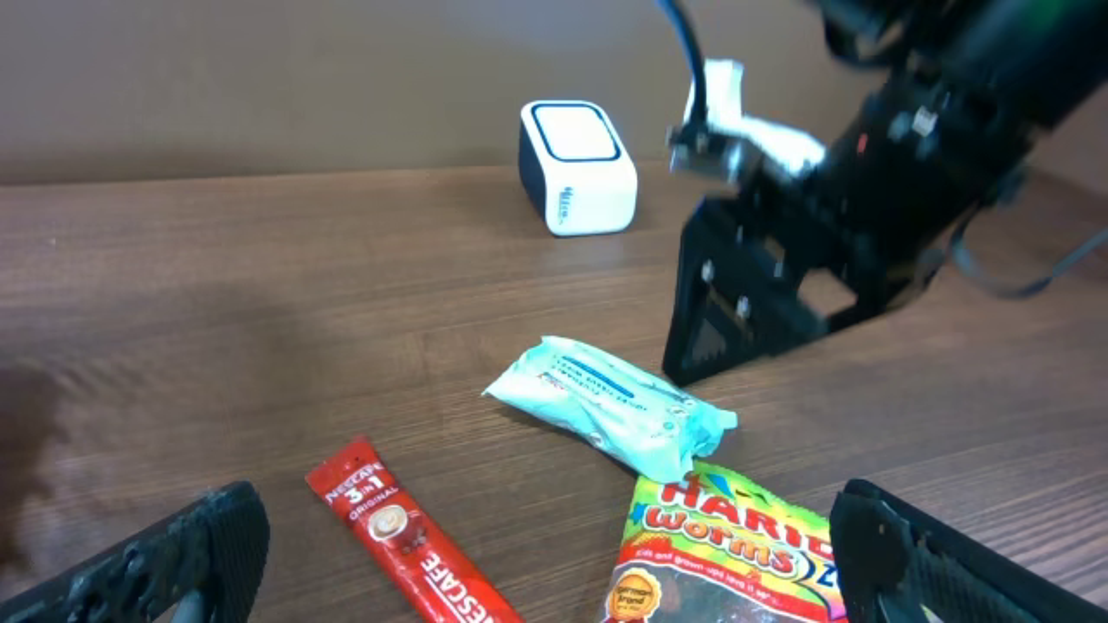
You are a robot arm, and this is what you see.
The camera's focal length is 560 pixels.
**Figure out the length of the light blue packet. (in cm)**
~12.2 cm

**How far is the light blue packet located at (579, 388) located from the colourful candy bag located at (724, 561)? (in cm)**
~12.0 cm

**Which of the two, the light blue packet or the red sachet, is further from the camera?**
The light blue packet

